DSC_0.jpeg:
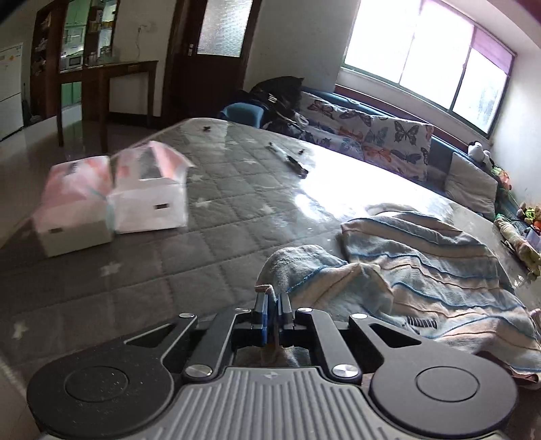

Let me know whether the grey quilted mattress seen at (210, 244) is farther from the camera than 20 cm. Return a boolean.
True
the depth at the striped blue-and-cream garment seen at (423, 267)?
29.5 cm
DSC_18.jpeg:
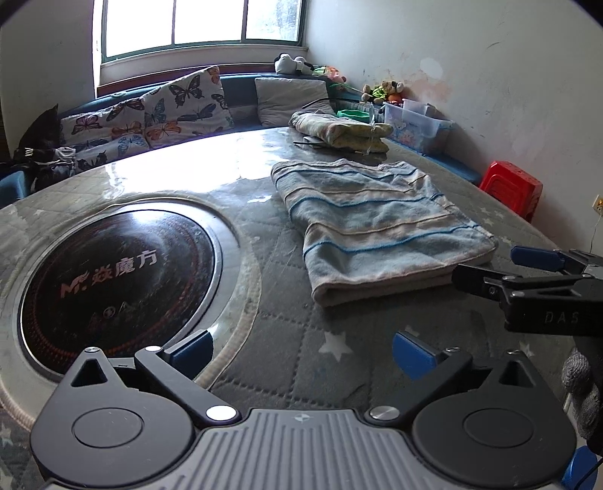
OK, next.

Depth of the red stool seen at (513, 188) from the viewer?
106.3 cm
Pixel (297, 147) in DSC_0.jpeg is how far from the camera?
56.7 cm
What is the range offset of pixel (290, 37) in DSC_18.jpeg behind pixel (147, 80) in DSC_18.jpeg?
66.9 cm
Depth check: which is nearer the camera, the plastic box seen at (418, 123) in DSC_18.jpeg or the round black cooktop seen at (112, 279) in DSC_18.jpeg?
The round black cooktop
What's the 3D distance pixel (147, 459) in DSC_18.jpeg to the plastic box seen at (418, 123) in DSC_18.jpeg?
185.0 cm
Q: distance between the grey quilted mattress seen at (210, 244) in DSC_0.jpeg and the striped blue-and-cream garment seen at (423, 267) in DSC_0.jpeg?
27.5 cm
